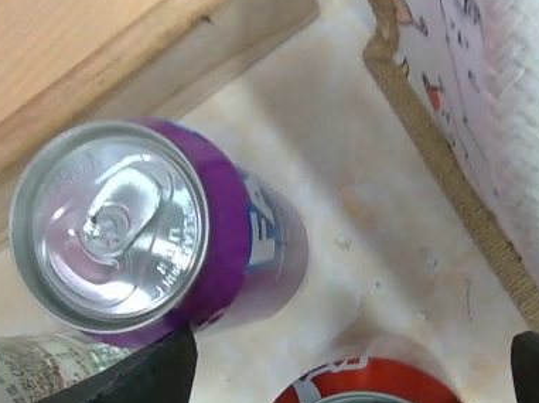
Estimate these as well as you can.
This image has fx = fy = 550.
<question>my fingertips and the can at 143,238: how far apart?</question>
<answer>6.1 centimeters</answer>
